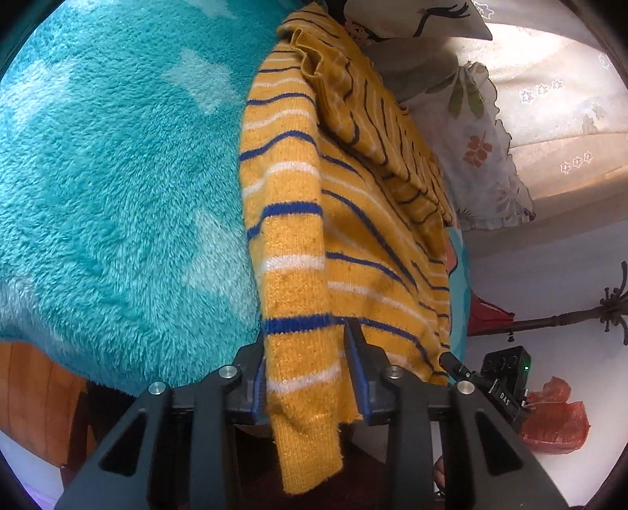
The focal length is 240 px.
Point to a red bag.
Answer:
(557, 420)

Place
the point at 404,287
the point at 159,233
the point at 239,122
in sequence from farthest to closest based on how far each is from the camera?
the point at 404,287
the point at 239,122
the point at 159,233

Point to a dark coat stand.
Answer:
[568, 314]

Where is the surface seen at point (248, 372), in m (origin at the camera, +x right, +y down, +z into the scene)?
(-0.022, 0.038, 0.077)

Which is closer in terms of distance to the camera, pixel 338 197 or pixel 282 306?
pixel 282 306

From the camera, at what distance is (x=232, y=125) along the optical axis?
0.377ft

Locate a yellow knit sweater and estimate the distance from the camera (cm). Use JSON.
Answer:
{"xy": [353, 220], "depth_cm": 14.6}

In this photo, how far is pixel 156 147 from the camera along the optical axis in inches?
3.29

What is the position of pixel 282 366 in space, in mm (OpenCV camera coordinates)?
(-10, 36, 78)

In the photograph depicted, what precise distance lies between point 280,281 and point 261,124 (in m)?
0.088

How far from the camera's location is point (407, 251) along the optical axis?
22.6cm

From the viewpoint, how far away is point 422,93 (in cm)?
34.5

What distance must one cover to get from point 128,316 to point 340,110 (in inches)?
7.73

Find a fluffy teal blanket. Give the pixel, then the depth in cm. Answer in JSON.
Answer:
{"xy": [117, 177], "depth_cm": 7.0}

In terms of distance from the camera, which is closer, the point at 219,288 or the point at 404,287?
the point at 219,288

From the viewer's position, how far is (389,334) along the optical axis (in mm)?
157

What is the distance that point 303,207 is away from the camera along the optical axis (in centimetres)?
9.2

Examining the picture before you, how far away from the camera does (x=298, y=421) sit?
0.244 feet

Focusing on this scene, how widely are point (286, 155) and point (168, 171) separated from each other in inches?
2.12

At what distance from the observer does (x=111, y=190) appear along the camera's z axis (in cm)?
6.8

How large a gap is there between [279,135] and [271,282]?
0.070 meters
